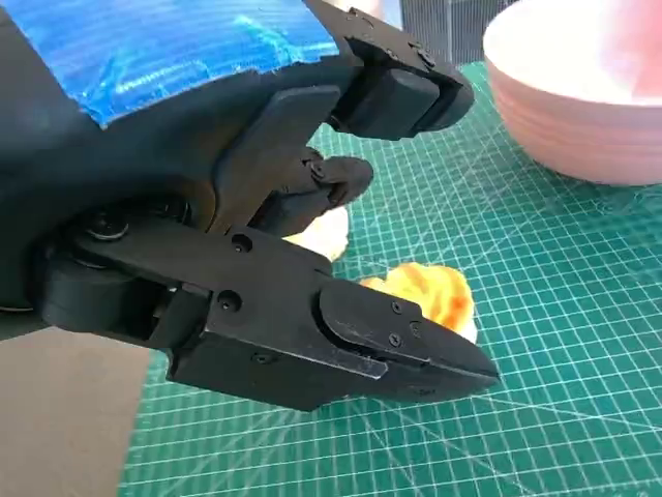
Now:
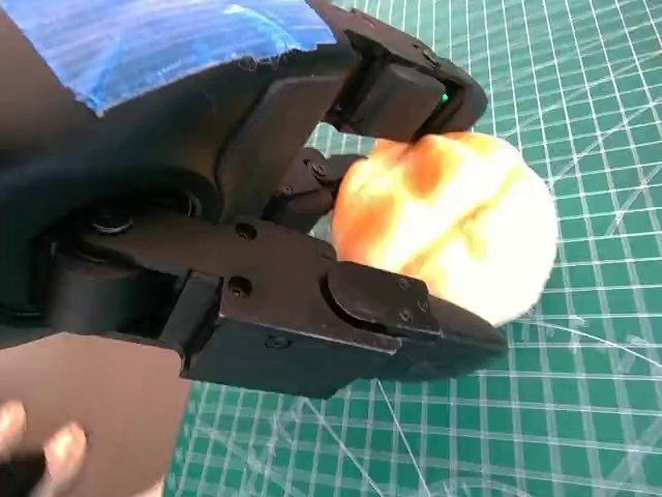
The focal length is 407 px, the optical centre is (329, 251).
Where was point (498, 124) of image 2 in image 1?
hidden
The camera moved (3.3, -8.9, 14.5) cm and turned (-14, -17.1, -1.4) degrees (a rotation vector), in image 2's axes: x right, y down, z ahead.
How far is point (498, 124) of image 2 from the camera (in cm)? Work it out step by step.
Match in image 1: hidden, so can't triangulate
Estimated depth ≈ 18.0 cm
